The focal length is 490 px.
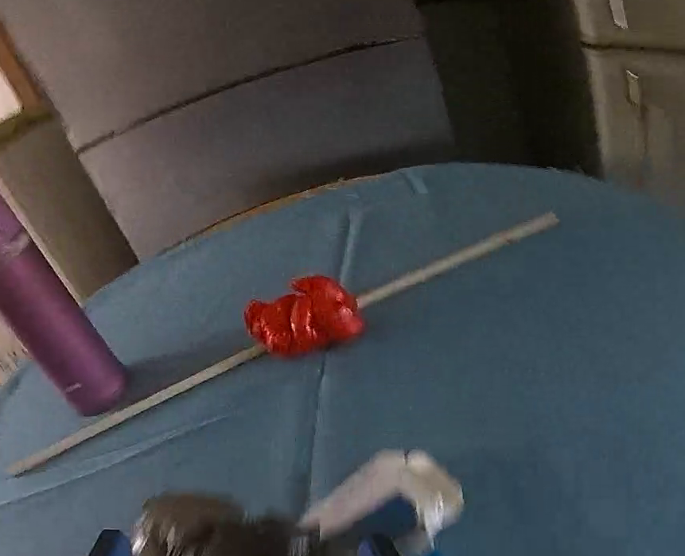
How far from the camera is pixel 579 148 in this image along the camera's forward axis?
71.7 cm

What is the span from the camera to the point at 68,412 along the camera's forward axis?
0.453 meters

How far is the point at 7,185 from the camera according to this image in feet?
2.784

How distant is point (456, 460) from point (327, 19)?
1.826 feet

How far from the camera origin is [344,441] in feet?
1.117

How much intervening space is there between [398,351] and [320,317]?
72 mm

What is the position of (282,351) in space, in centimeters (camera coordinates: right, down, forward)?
(-5.2, 6.3, 41.8)

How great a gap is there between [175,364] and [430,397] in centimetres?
26.3

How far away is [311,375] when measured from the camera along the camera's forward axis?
0.408m

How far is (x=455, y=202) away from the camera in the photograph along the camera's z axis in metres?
0.612

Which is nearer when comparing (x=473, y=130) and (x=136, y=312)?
(x=136, y=312)

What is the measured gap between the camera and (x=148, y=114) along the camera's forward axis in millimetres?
686

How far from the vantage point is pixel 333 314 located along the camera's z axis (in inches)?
16.40

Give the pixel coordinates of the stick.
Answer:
[153, 399]

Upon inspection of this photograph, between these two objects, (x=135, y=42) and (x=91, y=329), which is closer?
(x=91, y=329)

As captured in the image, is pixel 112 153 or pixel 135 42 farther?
pixel 112 153

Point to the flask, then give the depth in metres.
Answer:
[33, 312], 0.372 metres

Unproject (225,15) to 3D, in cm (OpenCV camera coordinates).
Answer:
(-13.3, -37.2, 59.4)

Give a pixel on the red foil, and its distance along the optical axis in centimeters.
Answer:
(304, 324), 41.4 centimeters

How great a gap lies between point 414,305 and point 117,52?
0.558 m
